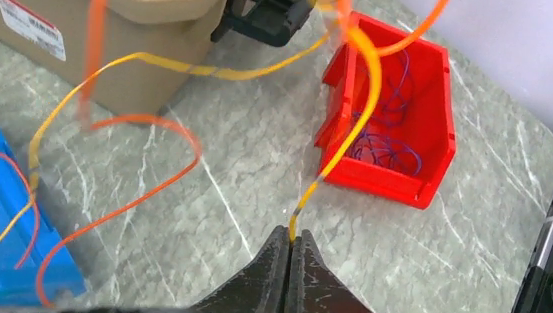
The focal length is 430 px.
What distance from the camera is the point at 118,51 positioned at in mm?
319

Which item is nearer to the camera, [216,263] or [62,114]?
[216,263]

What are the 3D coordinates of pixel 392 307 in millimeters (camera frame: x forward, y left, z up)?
(389, -109, -142)

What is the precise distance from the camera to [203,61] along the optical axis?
46.7cm

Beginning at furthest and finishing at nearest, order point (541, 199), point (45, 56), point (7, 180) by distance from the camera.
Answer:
point (541, 199)
point (45, 56)
point (7, 180)

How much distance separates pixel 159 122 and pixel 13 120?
11.6cm

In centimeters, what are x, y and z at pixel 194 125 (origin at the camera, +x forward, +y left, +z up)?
(42.5, 7.7, 2.9)

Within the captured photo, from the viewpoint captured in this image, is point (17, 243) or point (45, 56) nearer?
point (17, 243)

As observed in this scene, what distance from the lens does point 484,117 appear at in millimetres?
562

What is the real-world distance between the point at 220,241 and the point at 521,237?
35.2 centimetres

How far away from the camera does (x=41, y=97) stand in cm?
39.5

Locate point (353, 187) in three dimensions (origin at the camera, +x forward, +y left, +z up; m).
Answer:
(0.413, -0.075, -0.030)

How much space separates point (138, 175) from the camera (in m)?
0.385

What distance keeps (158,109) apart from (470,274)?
35.4 cm

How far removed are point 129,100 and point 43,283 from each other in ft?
0.549

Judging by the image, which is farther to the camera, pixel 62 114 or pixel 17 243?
pixel 62 114

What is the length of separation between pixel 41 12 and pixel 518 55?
1.930 feet

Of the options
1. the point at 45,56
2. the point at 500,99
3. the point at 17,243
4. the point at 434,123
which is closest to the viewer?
the point at 17,243

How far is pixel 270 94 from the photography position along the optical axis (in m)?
0.472

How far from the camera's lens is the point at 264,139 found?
0.441 m

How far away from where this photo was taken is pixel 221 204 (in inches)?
15.47

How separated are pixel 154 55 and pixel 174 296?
0.184 m

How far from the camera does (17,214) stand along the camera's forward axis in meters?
0.280
